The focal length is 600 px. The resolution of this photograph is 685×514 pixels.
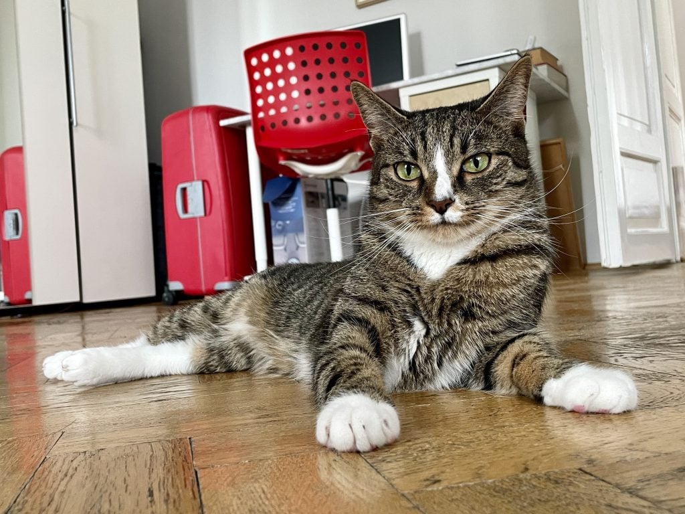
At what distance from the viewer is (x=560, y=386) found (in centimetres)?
84

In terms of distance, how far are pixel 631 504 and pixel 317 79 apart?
2596 millimetres

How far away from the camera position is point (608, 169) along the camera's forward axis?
341cm

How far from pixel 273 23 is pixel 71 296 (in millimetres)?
2768

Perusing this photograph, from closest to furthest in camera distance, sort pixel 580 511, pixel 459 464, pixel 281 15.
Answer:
1. pixel 580 511
2. pixel 459 464
3. pixel 281 15

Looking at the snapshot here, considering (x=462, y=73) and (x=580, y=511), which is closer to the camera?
(x=580, y=511)

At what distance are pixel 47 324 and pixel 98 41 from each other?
2.14 metres

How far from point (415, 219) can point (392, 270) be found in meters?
0.10

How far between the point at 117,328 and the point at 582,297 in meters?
1.88

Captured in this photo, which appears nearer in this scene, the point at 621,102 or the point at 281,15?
the point at 621,102

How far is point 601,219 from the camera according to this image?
3424 mm

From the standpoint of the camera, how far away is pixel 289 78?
9.41 feet

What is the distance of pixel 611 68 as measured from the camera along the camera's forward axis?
3498mm

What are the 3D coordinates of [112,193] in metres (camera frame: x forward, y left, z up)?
(4.19, 1.60, 0.44)

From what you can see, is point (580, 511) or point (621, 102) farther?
point (621, 102)

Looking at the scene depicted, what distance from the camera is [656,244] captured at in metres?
3.99

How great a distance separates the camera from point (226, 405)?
1011 millimetres

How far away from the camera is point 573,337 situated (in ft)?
4.77

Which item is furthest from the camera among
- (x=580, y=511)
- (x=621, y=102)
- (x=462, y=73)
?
(x=621, y=102)

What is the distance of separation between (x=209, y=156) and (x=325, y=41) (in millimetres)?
1304

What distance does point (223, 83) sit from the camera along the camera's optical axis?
521cm

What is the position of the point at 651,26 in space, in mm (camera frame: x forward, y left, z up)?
(4113, -2101, 1568)

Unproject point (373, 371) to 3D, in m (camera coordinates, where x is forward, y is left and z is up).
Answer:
(0.93, -0.05, -0.18)
